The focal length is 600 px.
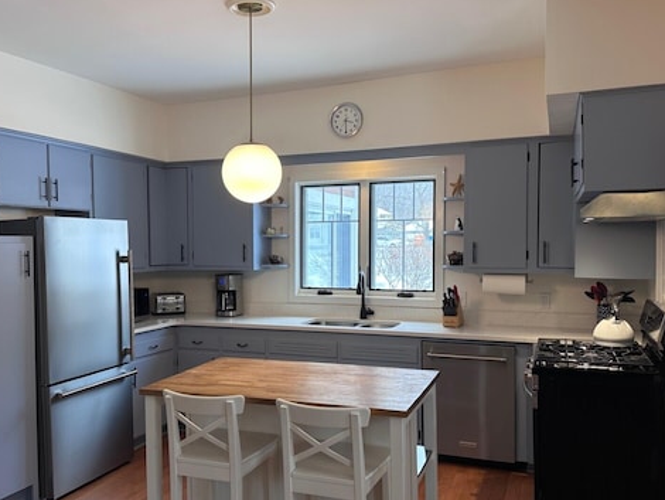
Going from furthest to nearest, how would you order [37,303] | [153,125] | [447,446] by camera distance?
[153,125] → [447,446] → [37,303]

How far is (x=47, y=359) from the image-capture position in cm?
336

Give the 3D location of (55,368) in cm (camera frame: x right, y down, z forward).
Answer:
(-162, 69, 341)

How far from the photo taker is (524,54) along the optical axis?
397 centimetres

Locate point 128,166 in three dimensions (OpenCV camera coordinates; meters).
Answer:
(-1.59, -0.65, 4.61)

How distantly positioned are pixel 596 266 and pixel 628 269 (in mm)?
178

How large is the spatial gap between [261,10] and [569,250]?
243 cm

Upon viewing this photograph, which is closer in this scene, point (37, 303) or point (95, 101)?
point (37, 303)

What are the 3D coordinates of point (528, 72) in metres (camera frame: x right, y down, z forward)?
(1.29, -1.17, 4.08)

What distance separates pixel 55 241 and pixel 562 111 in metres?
2.93

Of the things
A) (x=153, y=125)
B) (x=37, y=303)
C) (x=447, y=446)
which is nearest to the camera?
(x=37, y=303)

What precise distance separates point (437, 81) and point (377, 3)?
4.57 ft

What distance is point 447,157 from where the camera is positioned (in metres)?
4.55

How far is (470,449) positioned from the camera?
394 cm

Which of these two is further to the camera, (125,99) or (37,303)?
(125,99)

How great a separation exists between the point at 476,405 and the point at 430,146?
71.1 inches

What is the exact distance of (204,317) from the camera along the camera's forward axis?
4.96m

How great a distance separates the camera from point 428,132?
14.3 feet

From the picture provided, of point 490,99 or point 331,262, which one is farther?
point 331,262

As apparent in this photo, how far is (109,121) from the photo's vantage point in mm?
4425

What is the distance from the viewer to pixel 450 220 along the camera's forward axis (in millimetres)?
4554

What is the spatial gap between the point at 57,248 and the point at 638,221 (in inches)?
136

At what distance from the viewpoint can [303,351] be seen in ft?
14.4
